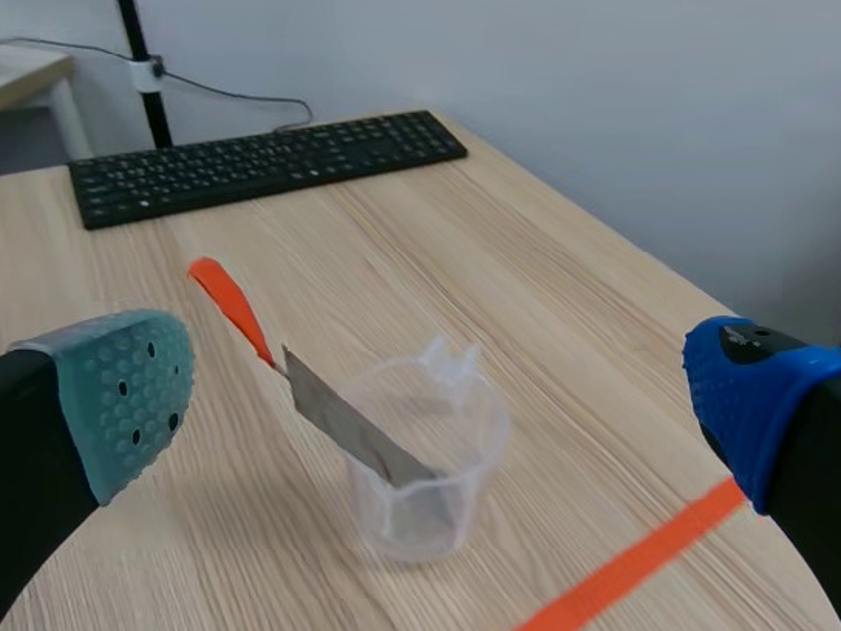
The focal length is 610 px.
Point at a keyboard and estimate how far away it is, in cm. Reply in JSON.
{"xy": [125, 187], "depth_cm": 58.6}
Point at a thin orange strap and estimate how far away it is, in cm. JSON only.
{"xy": [614, 580], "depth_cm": 35.0}
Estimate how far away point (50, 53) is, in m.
0.83
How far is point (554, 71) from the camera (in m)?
0.79
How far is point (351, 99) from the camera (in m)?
0.85
